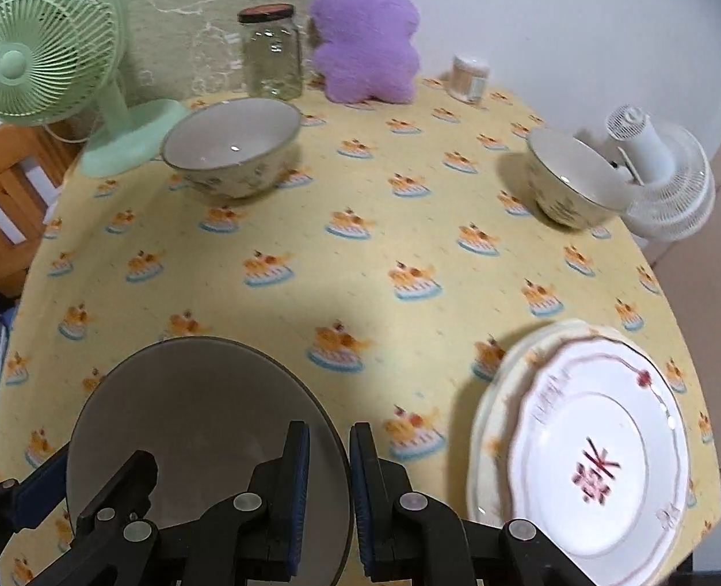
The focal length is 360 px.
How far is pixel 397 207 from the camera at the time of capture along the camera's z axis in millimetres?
325

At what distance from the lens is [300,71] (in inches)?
16.25

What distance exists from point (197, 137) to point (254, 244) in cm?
13.0

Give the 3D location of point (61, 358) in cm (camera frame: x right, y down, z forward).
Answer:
(-25.3, 4.6, 21.8)

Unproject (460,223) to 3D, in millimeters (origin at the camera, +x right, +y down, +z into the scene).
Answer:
(94, -67, 321)

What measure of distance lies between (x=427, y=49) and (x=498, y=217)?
1.176 ft

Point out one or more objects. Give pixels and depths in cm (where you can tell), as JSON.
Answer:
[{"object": "smaller floral bowl", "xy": [571, 180]}, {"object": "large grey-white bowl", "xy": [190, 404], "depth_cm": 13.7}, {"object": "white fan", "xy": [663, 180]}]

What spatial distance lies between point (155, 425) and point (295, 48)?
0.453 meters

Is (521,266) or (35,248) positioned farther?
(35,248)

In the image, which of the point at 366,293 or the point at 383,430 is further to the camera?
the point at 366,293

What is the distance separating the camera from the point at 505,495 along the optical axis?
153mm

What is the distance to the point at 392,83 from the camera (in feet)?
1.354

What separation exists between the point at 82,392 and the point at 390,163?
1.187ft

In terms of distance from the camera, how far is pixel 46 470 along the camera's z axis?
3.48 inches

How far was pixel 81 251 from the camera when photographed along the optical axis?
0.920ft

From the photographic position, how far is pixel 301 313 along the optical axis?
25.7 cm

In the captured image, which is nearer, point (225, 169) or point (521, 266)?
point (225, 169)

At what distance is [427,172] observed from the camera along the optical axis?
0.359 m
